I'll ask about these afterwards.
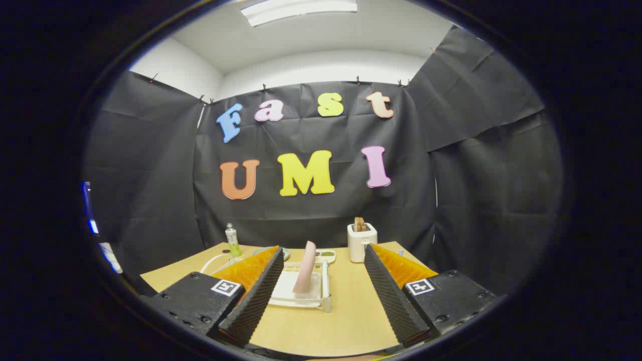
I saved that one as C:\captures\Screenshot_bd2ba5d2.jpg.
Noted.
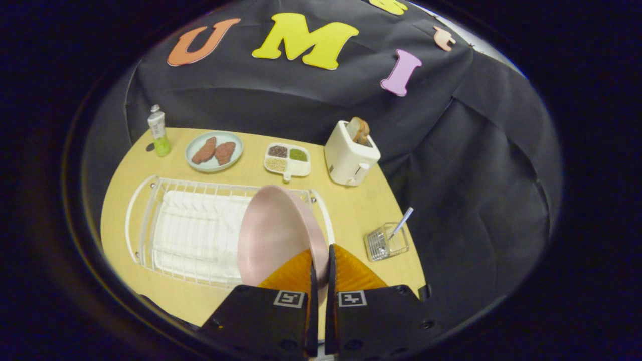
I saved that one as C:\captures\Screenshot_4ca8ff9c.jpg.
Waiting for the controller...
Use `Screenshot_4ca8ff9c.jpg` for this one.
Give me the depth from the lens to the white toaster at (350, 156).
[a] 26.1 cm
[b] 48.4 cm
[b]
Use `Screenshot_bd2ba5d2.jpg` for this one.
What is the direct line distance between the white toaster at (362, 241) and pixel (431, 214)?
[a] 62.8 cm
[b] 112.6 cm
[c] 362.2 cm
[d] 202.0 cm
[a]
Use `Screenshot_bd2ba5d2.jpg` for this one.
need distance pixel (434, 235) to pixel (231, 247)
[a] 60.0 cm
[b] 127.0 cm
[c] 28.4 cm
[b]
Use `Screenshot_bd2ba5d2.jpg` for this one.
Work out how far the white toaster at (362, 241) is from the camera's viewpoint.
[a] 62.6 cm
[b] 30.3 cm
[a]
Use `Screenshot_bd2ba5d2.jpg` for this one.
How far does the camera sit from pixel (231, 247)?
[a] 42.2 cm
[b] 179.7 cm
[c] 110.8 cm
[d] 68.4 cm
[d]
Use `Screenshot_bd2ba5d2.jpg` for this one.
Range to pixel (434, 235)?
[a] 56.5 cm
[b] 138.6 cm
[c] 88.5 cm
[c]
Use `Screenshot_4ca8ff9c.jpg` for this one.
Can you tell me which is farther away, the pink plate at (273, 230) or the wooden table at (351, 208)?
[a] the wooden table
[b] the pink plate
[a]
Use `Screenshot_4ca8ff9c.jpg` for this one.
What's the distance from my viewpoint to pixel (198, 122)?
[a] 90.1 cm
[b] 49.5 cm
[b]
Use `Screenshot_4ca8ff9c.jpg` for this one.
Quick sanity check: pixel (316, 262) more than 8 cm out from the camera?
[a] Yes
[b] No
[a]
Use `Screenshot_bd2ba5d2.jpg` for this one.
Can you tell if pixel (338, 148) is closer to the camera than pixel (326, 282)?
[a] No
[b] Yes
[a]
